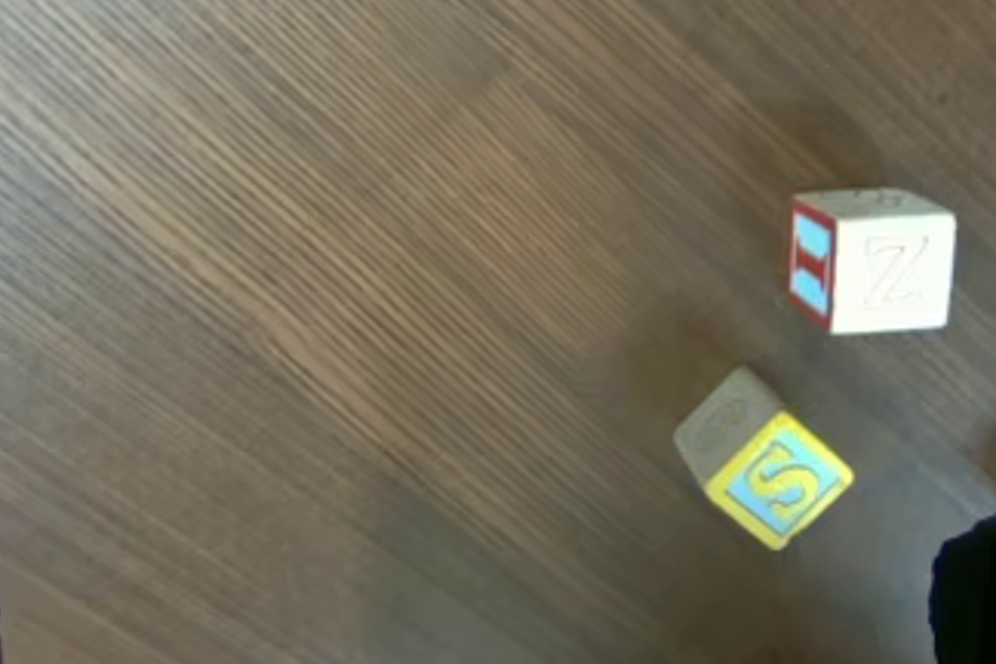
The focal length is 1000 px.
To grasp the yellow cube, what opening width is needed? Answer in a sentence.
In reality, the yellow cube is 4.0 centimetres wide.
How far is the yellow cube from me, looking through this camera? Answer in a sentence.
Relative to the camera, the yellow cube sits at a depth of 25.4 centimetres.
